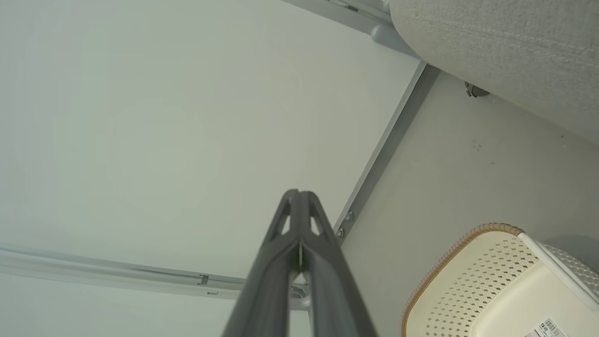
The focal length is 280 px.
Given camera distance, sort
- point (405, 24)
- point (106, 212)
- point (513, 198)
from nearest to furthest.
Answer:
point (405, 24)
point (513, 198)
point (106, 212)

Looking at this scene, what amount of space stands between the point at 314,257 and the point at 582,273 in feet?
1.36

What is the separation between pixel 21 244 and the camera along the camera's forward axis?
2.937 feet

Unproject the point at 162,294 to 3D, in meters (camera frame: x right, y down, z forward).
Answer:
(-0.455, 0.419, 0.899)

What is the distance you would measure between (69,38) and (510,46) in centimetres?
83.2

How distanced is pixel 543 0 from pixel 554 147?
388 mm

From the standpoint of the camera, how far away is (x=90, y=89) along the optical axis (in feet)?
2.25

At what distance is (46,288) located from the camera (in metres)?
0.83

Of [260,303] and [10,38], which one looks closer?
[260,303]

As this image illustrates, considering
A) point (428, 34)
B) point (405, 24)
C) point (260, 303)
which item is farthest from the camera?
point (405, 24)

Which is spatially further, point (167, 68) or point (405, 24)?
point (167, 68)

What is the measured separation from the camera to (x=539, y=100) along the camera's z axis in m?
0.24

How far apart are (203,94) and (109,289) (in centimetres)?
67.9

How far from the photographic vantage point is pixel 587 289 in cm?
26.5

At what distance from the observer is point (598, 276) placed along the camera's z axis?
37.5 cm

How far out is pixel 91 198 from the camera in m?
0.84

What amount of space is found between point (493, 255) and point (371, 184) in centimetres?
56.3

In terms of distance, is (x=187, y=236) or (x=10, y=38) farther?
(x=187, y=236)

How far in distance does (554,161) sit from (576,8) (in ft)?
1.29

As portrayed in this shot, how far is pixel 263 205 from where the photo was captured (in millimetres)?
930

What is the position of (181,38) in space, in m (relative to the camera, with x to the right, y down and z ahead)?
(-0.281, -0.308, 0.659)

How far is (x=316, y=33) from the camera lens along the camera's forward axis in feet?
2.26

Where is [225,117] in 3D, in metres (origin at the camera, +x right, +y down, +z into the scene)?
(-0.204, -0.138, 0.766)
